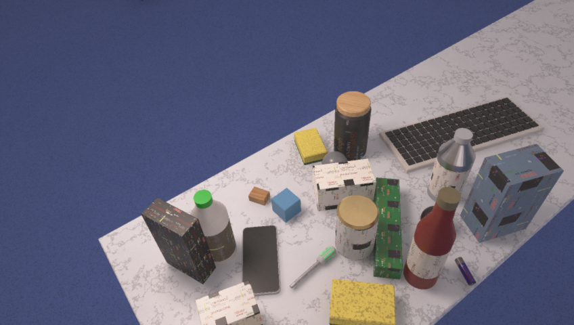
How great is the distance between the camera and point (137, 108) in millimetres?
2568

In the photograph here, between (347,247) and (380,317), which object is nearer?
(380,317)

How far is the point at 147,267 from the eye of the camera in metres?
0.794

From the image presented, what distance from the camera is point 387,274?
742 mm

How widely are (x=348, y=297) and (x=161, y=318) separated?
325 mm

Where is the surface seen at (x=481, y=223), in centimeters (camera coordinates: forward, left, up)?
(76.6, -35.8, -11.1)

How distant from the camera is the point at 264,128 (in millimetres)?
2380

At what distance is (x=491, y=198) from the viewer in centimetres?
72.0

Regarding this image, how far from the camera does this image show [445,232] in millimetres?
620

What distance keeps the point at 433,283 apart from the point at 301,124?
172.2cm

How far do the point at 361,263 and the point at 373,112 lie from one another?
16.93 inches

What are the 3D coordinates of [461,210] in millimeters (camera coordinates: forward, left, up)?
(843, -352, -98)

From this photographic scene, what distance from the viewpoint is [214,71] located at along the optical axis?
2791 mm

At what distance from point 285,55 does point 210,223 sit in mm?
2331

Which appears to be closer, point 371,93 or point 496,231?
point 496,231

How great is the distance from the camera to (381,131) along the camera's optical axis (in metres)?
1.011

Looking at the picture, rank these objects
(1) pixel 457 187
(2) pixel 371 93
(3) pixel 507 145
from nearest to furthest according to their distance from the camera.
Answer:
1. (1) pixel 457 187
2. (3) pixel 507 145
3. (2) pixel 371 93
